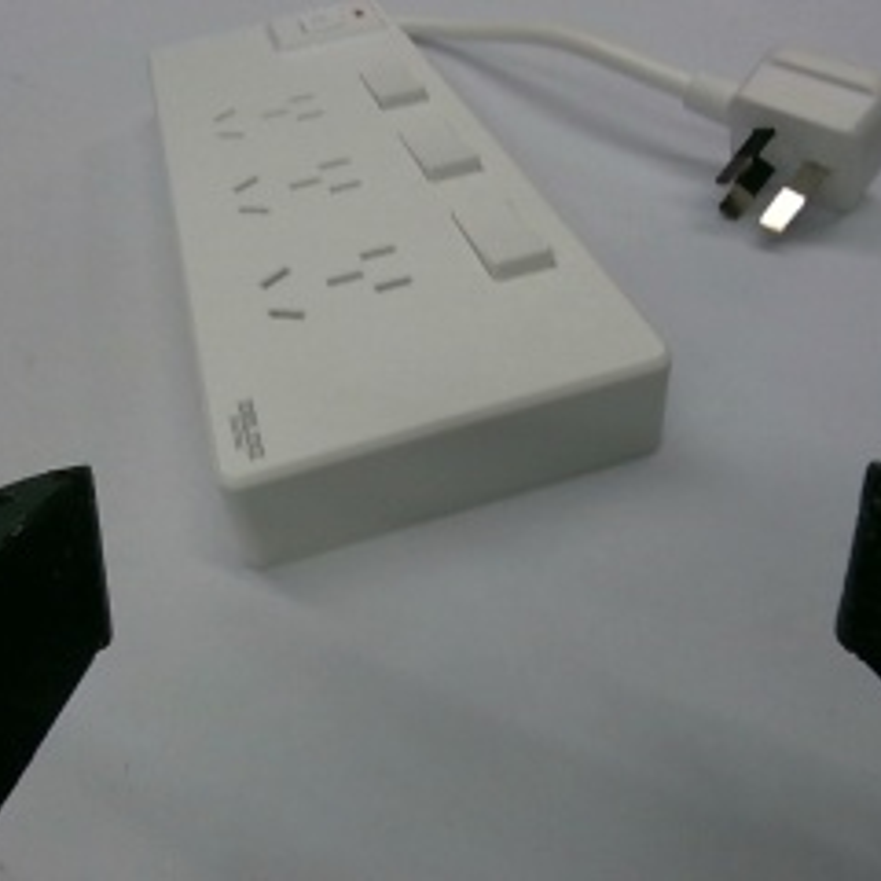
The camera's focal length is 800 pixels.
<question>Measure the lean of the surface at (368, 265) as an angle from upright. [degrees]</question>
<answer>89°</answer>
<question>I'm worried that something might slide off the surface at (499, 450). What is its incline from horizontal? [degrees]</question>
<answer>87°</answer>
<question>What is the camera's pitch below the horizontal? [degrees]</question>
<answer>48°</answer>
